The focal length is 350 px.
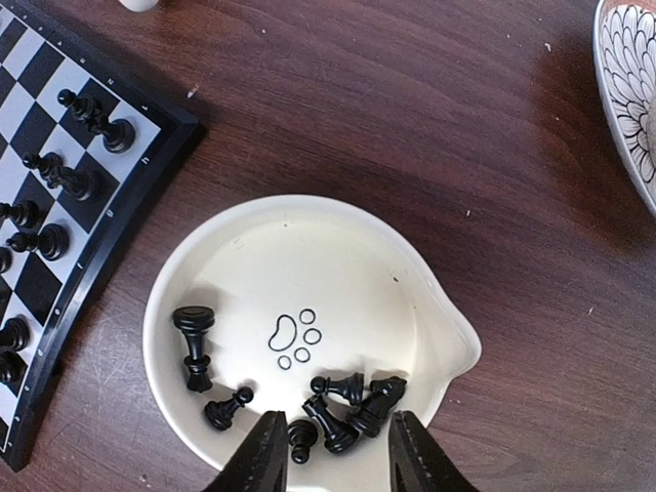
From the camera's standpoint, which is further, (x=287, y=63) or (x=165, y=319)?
(x=287, y=63)

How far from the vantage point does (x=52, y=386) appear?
0.513 ft

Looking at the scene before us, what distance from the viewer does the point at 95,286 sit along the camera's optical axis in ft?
0.492

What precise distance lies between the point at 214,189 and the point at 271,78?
6.5 cm

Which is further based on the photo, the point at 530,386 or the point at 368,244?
the point at 530,386

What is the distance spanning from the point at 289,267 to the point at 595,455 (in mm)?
260

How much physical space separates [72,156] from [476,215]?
217 millimetres

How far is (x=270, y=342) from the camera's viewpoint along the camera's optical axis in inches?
6.05

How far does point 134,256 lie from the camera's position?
162 millimetres

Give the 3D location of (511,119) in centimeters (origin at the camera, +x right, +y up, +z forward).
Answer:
(10.3, 7.1, 17.3)

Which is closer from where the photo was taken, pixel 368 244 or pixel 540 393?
pixel 368 244

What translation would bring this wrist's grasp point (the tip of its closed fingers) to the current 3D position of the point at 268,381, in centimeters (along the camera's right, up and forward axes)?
(-3.2, -1.1, 6.1)

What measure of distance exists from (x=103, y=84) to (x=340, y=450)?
0.223 metres

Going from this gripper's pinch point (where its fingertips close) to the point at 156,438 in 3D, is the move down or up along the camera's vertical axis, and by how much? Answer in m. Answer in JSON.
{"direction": "down", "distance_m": 0.057}

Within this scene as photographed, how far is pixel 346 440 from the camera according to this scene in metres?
0.142

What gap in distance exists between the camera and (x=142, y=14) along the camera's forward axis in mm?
164

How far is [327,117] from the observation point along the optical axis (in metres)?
0.168

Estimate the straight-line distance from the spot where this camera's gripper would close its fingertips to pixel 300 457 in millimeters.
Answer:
66

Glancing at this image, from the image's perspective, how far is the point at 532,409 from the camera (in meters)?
0.170

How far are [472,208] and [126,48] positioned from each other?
222mm

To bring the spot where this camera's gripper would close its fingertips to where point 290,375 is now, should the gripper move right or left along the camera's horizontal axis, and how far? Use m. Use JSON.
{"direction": "left", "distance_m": 0.021}

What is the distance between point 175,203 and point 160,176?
18mm

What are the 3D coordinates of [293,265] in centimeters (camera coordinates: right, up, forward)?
(-1.8, -1.0, 15.5)

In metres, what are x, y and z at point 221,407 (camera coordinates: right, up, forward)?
(-0.052, -0.077, 0.144)

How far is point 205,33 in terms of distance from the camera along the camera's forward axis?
165mm
